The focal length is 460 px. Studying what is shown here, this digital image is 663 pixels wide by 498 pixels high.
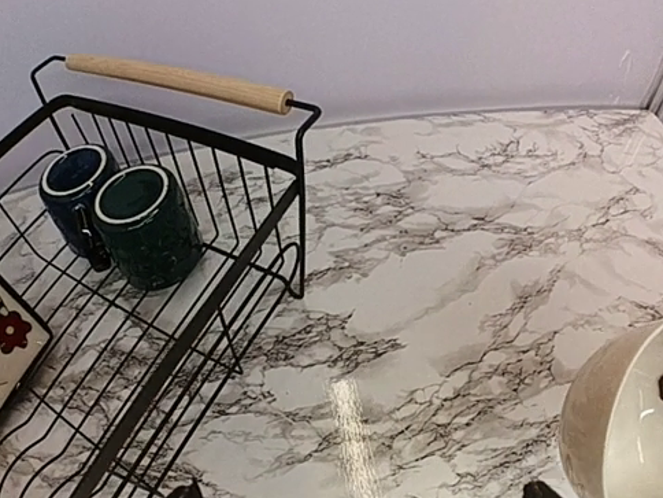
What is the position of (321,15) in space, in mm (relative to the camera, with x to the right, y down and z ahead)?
(-14, -270, 492)

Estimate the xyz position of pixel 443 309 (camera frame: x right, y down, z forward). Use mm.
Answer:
(104, 56, 420)

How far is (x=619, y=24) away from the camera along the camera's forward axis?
541 mm

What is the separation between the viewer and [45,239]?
0.489m

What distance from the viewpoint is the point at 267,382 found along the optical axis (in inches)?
14.93

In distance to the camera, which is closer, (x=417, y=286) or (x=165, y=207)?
(x=165, y=207)

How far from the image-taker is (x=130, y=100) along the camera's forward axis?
0.522 m

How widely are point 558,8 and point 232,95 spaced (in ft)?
1.577

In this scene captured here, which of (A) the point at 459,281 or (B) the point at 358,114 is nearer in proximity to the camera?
(A) the point at 459,281

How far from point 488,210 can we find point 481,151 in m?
0.105

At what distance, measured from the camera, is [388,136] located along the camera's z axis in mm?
580

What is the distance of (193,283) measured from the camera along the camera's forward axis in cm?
44.3

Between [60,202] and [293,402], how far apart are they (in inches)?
10.90

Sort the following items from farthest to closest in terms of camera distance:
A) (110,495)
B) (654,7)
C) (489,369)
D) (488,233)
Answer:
(654,7) > (488,233) > (489,369) > (110,495)

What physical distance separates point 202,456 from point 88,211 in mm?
237

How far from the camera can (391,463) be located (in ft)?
1.093

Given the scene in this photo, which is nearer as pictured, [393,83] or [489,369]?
[489,369]

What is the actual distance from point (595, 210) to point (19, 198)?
2.458 ft

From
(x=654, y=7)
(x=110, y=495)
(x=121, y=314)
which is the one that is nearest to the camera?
(x=110, y=495)

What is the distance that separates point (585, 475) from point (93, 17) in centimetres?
59.1

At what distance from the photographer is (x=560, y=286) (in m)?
0.431

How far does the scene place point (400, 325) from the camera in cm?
41.1

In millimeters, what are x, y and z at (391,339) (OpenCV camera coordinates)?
(53, 80, 401)
